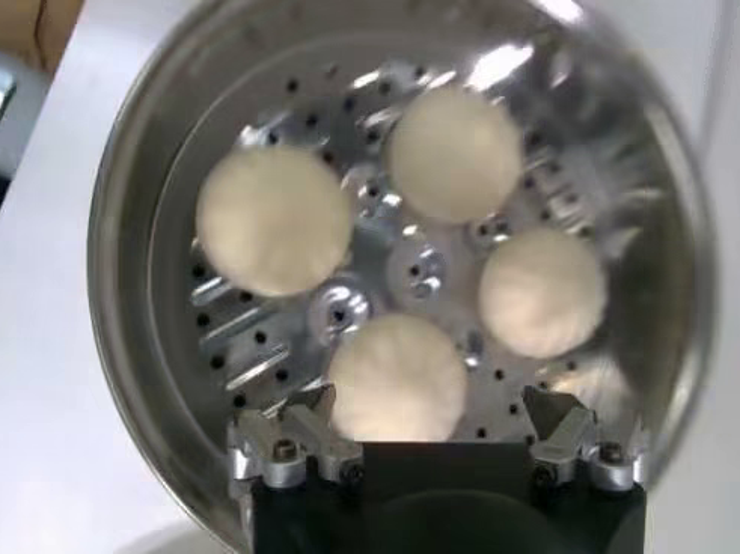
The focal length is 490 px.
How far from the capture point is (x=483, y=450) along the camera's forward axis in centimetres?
15.7

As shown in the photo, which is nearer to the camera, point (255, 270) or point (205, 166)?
point (255, 270)

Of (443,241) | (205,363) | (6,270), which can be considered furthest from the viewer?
(6,270)

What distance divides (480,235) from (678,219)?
4.21 inches

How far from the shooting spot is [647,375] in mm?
252

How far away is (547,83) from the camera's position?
0.290 metres

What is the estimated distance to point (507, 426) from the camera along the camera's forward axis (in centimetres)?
28.6

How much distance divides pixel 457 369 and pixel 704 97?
0.498 m

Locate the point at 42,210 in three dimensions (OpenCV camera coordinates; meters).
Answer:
(-0.245, -0.050, 0.389)

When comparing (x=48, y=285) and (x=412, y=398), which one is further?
(x=48, y=285)

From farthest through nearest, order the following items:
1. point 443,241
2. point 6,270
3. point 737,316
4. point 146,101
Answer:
point 737,316 > point 6,270 > point 443,241 > point 146,101

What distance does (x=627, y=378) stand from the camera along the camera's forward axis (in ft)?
0.865

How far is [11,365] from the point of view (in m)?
0.375

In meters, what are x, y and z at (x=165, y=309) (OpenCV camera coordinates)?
(-0.100, 0.016, 0.250)

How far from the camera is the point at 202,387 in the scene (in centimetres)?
25.6

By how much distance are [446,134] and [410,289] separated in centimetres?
8.8

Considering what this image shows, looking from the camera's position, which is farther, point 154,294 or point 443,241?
point 443,241

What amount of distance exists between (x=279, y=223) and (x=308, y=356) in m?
0.078

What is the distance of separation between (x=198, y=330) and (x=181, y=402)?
3.7 cm

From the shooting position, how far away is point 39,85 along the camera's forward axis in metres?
0.866

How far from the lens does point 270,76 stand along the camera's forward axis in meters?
0.276

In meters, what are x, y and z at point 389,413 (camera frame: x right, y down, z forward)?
(0.009, 0.063, 0.226)

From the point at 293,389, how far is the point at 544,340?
0.137 m
